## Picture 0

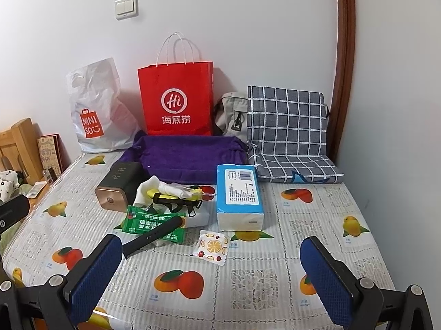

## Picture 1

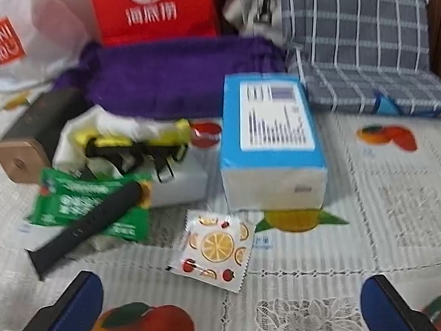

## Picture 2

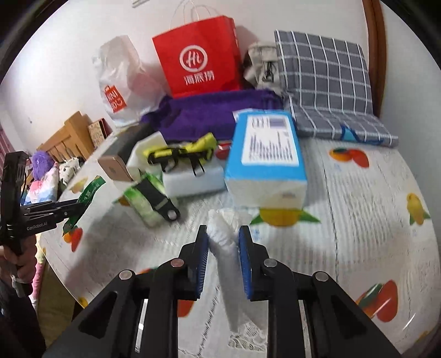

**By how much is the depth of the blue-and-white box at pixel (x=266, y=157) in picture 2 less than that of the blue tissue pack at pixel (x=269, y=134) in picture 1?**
3.6 inches

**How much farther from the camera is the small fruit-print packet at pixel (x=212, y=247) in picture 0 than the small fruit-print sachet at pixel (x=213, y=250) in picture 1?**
4.5 inches

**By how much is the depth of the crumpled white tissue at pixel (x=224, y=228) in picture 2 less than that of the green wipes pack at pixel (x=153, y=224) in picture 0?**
10.3 inches

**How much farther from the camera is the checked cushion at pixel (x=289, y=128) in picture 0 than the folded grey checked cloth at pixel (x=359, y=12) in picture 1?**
7.0 inches

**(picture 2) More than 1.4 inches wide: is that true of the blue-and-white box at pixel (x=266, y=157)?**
yep

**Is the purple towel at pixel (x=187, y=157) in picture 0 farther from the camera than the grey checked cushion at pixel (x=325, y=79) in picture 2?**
yep

